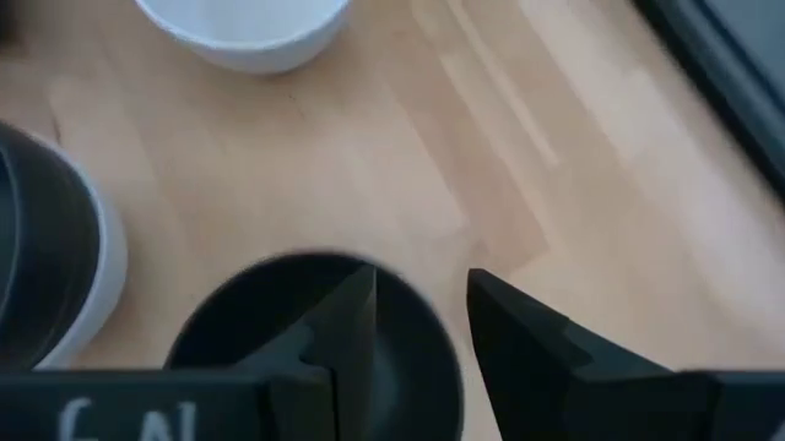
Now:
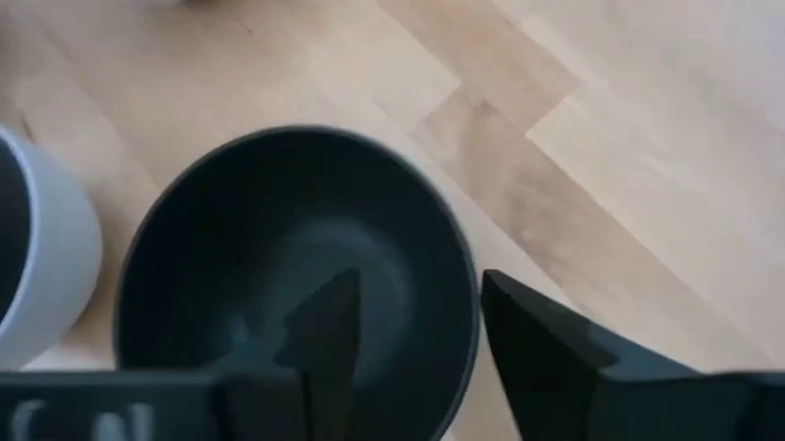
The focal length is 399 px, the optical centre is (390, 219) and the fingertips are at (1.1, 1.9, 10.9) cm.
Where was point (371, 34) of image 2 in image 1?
[403, 152]
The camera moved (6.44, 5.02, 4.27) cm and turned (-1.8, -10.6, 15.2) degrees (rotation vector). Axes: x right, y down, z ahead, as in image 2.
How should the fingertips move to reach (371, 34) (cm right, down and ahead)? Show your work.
Same point in image 1: (403, 152)
Lens distortion: small
With the camera's turn undone = (403, 152) rotated by (1.8, 10.6, -15.2) degrees = (457, 127)
Disparity in y = 127 - 34 = 93 px
Pixels from centre = 127 - 219 = -92 px
Depth = (focal length * move down - pixels from centre * move ahead) / disparity = (399 * 5.02 - (-92) * 4.27) / 93 = (2002.98 - (-392.84)) / 93 = 2395.82 / 93 = 25.8 cm
Right of the camera = (x - centre x) * depth / focal length = (371 - 390) * 25.8 / 399 = -1.2 cm
Down from the camera = (y - centre y) * depth / focal length = (34 - 219) * 25.8 / 399 = -12.0 cm
Offset = (right, down, depth) - fingertips = (-1.2, -12.0, 25.8) - (1.1, 1.9, 10.9) = (-2.3, -13.9, 14.9) cm
Between the fingers? no
